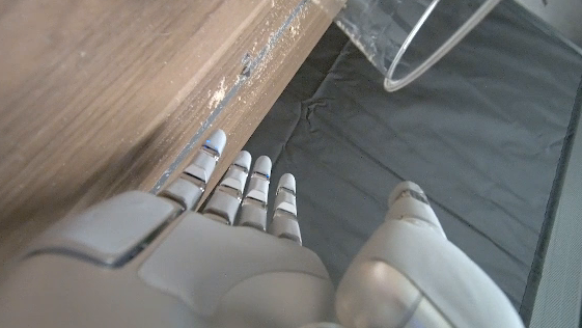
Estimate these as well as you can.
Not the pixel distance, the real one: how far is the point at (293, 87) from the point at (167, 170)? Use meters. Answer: I'd say 0.450 meters.
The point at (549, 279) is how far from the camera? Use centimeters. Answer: About 70.4 centimeters from the camera.
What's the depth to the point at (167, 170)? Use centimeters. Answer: Maybe 24.1 centimeters.
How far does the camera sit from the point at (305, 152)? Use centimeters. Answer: The camera is 58.9 centimeters from the point at (305, 152).
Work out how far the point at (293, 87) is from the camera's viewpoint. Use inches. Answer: 24.6 inches or so.
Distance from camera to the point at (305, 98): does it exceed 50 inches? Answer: no
